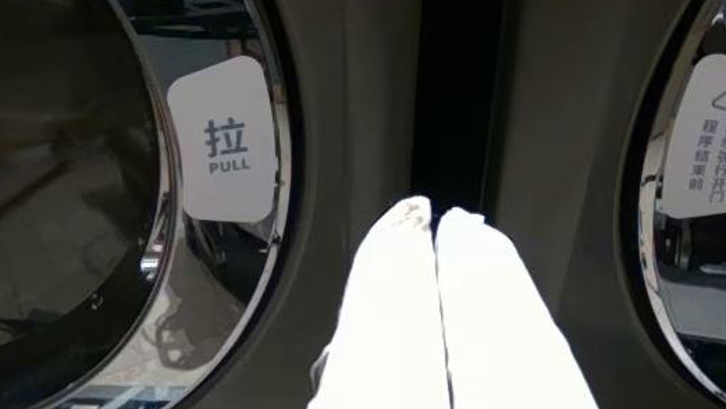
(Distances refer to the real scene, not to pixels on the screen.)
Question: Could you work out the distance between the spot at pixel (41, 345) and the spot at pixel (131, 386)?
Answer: I get 6cm.

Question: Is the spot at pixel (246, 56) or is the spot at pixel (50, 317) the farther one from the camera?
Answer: The more distant is the spot at pixel (50, 317).

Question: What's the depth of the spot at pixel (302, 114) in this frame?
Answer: Somewhere near 50cm.

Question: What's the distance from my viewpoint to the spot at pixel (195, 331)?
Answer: Its depth is about 57cm.

